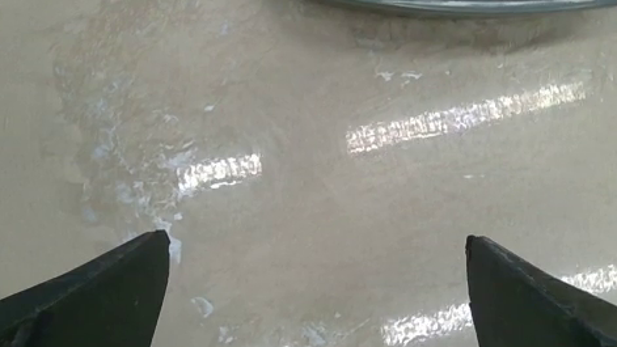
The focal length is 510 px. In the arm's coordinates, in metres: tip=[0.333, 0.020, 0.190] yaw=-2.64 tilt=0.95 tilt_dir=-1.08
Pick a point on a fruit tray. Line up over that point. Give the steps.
Fruit tray: at (440, 3)
Going straight down, the gripper lands at: (321, 229)
Error right in the image ≈ 0.064 m
Error up in the image ≈ 0.122 m
Image right, in the arm's axes = (cos(yaw), sin(yaw)) = (cos(-2.64), sin(-2.64)) = (-0.877, -0.481)
Image up, in the arm's axes = (-sin(yaw), cos(yaw)) = (0.481, -0.877)
Move = error right × image right + error up × image up = 0.064 × (-0.877, -0.481) + 0.122 × (0.481, -0.877) = (0.003, -0.138) m
Goal = tip + move = (0.333, 0.020) + (0.003, -0.138) = (0.336, -0.118) m
Length of the move = √(0.003² + (-0.138)²) = 0.138 m
Already lined up (within 0.02 m)? 0.138 ≥ 0.02, so no
